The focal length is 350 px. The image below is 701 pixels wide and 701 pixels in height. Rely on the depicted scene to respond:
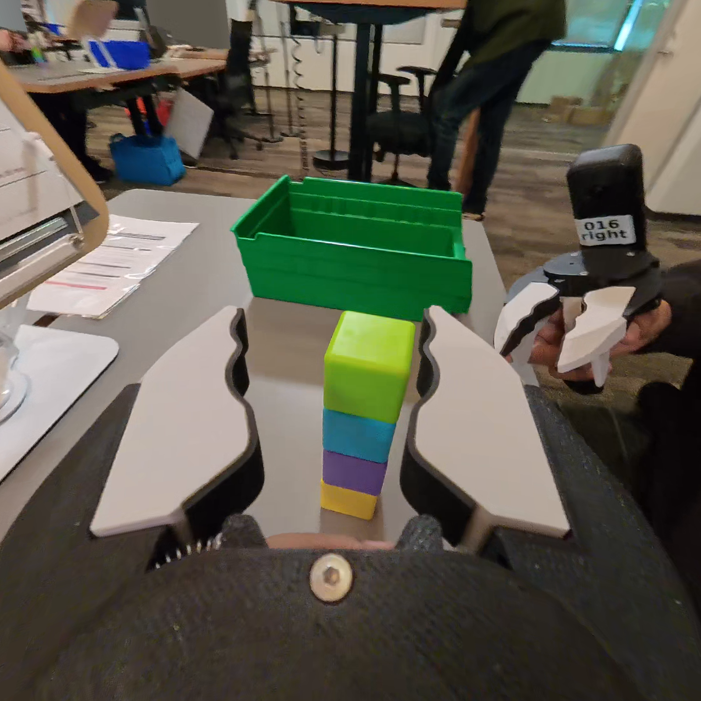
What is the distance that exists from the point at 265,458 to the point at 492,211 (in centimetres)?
277.1

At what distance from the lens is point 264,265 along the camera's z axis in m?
0.435

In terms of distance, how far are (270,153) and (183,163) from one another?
0.841 meters

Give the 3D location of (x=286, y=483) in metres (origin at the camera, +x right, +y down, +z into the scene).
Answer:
(-0.055, 0.110, 0.297)

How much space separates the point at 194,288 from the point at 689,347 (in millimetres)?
582

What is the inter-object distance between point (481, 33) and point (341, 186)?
172.0 centimetres

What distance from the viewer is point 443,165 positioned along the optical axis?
2.007 meters

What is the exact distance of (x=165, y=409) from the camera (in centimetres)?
8.2

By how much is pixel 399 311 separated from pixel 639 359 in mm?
1549

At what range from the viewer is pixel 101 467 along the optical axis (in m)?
0.069

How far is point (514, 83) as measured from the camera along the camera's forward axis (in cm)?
177.2

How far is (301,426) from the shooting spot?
0.338 m

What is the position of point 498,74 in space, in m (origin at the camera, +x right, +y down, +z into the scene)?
(0.707, -1.336, 1.679)

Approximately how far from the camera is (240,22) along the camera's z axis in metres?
2.660

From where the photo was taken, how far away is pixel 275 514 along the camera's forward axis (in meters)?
0.279

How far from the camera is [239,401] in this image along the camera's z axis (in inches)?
3.36

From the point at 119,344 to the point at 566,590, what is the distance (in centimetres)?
46.1

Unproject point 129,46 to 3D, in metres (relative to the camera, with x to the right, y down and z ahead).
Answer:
(-1.407, -1.933, 2.109)
